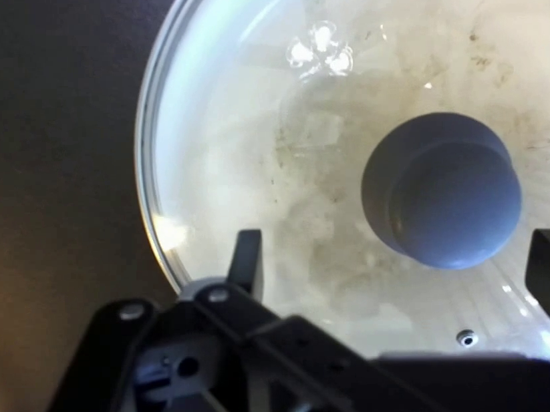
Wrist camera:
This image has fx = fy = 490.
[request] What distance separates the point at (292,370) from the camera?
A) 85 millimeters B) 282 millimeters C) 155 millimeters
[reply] A
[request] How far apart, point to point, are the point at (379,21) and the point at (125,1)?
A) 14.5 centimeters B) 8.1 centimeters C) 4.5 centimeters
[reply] A
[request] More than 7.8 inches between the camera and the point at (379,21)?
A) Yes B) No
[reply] A
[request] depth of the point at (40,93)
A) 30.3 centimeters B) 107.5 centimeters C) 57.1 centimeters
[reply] A
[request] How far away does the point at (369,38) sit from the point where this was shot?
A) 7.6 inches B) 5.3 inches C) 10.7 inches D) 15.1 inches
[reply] C
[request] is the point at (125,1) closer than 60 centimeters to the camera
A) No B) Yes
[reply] B
